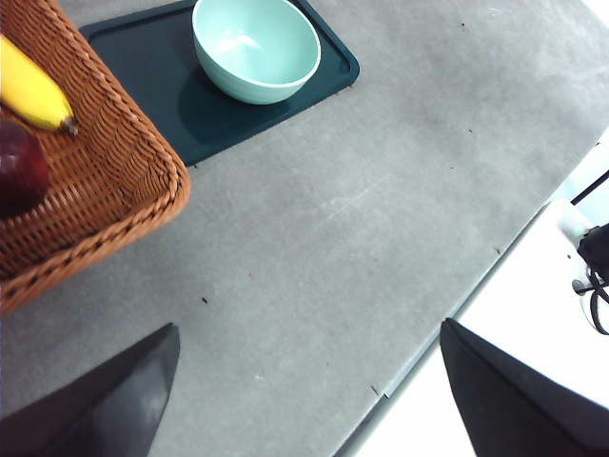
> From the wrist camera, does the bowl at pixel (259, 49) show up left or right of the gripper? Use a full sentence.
For alignment with the bowl at pixel (259, 49), the direction of travel is left.
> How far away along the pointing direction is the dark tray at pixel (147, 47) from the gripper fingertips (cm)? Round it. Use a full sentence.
Counting only the direction the gripper points, the dark tray at pixel (147, 47) is ahead of the jaw tips by 35 centimeters.
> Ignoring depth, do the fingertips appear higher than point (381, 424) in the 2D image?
Yes.
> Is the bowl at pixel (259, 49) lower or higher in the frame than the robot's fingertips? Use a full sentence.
In the frame, the bowl at pixel (259, 49) appears higher than the robot's fingertips.
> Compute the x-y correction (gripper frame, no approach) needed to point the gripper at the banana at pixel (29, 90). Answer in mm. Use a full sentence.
To line the gripper up with the banana at pixel (29, 90) in its own frame, it should move 202 millimeters left and 55 millimeters up.
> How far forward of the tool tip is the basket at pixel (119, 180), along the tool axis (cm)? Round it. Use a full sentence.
The fingertips would draw even with the basket at pixel (119, 180) after a forward move of 23 centimeters.
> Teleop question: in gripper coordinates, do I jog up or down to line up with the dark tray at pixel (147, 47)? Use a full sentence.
In the tool frame, the vertical direction toward the dark tray at pixel (147, 47) is up.
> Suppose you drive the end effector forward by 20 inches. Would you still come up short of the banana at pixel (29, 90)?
No
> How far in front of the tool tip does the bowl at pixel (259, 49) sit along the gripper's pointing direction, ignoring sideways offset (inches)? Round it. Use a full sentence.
In the gripper's forward direction, the gap from the tips to the bowl at pixel (259, 49) measures 15 inches.
